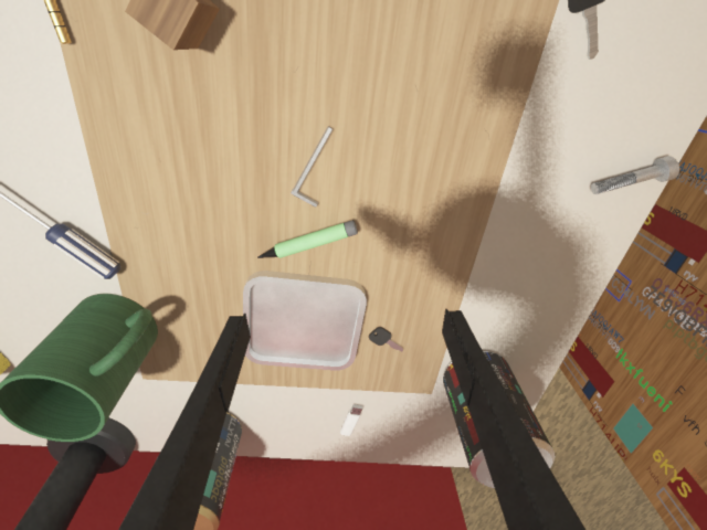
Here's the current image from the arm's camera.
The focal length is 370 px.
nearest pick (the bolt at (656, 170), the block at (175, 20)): the block
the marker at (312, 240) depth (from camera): 31.4 cm
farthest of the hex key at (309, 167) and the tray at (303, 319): the tray
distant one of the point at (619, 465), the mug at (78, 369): the point at (619, 465)
